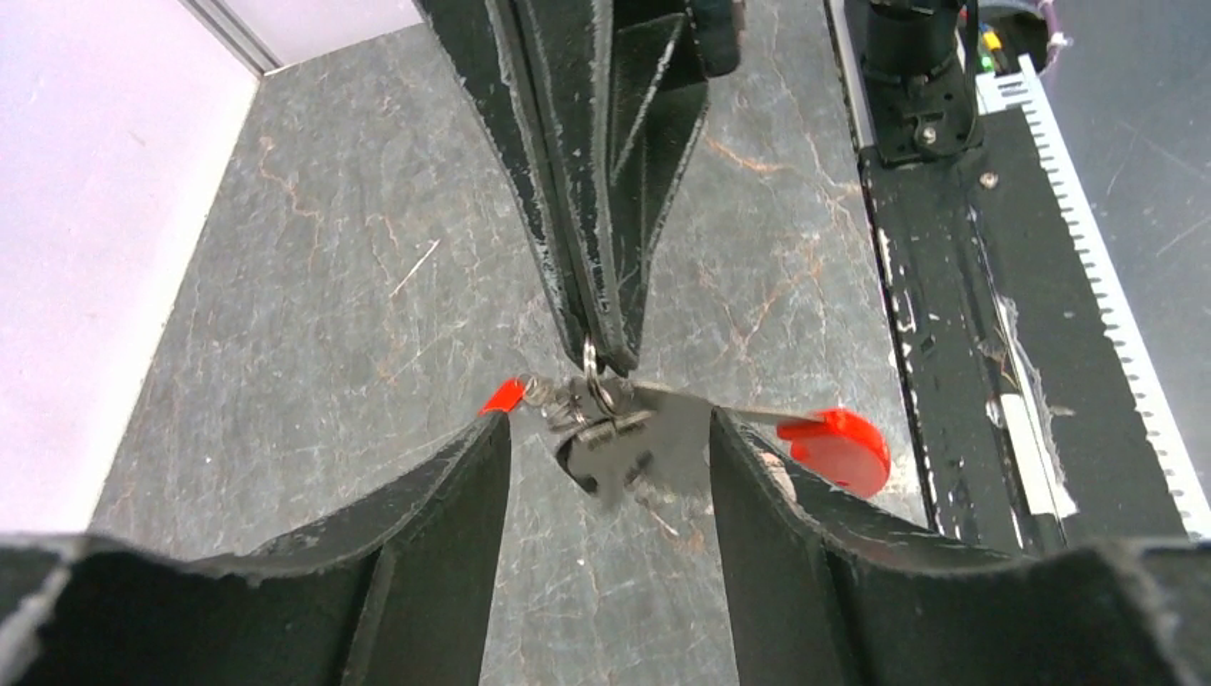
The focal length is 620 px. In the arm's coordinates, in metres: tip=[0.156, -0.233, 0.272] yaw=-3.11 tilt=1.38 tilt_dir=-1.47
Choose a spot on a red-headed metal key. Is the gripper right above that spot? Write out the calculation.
Red-headed metal key: at (836, 448)
Spot straight below the gripper: (607, 421)
Offset right in the picture ≈ 0.051 m
Offset up in the picture ≈ -0.003 m
Picture right, in the arm's axes = (cos(yaw), sin(yaw)) = (cos(-3.11), sin(-3.11)) = (-1.000, -0.032)
Picture up, in the arm's axes = (-sin(yaw), cos(yaw)) = (0.032, -1.000)
Move = offset right × picture right + offset up × picture up = 0.051 × (-1.000, -0.032) + (-0.003) × (0.032, -1.000) = (-0.051, 0.001) m
Target = tip + move = (0.156, -0.233) + (-0.051, 0.001) = (0.105, -0.232) m
Distance to move = √((-0.051)² + 0.001²) = 0.051 m
Lined up (within 0.02 m)? 0.051 ≥ 0.02, so no
